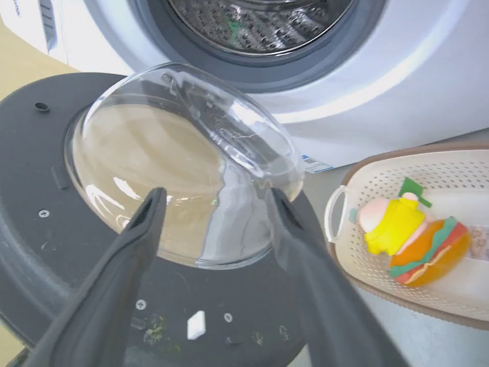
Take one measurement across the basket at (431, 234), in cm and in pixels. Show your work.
True span: about 24.7 cm
Edges: (431, 145), (431, 315)
Span in the image = 315 - 145 = 170 px
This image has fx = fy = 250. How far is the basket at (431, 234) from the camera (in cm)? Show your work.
Distance from the camera = focal length * true span / span in the image = 250 * 24.7 / 170 = 36.3 cm
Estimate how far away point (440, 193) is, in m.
0.452
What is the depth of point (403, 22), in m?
0.299
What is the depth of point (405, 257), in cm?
43.6
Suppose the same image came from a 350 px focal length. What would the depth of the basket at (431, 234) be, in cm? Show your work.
Distance from the camera = focal length * true span / span in the image = 350 * 24.7 / 170 = 50.9 cm
